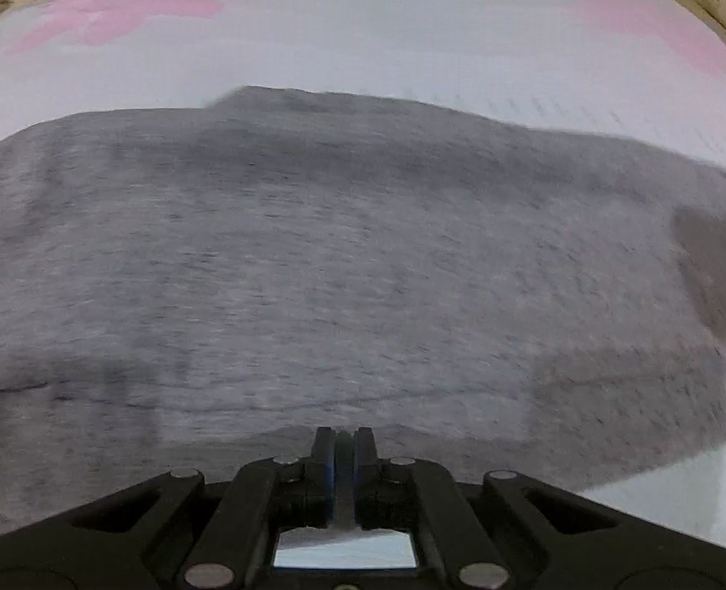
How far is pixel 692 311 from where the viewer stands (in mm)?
230

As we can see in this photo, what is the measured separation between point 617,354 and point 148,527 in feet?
0.73

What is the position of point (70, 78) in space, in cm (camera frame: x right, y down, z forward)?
(-24.1, -18.8, 30.1)

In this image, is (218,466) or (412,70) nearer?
(218,466)

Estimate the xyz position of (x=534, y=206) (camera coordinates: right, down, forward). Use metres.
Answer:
(0.100, -0.053, 0.254)

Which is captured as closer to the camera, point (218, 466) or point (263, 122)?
point (218, 466)

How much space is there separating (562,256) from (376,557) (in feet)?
0.59

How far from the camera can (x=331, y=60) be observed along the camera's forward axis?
0.31 meters

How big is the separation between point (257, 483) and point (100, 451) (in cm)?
10.9

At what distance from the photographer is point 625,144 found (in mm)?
295

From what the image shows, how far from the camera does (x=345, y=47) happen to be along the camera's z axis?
31.9cm

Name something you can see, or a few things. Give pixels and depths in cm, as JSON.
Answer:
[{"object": "grey pants", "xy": [320, 273], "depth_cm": 21.7}, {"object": "bed sheet", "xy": [358, 55], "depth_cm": 31.4}]

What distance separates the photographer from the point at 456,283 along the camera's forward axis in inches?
8.78

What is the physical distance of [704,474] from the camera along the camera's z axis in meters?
0.18

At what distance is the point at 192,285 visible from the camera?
204mm

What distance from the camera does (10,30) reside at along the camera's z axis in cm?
37.0

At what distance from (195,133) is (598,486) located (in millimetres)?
276

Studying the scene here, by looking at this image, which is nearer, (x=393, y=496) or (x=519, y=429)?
(x=393, y=496)
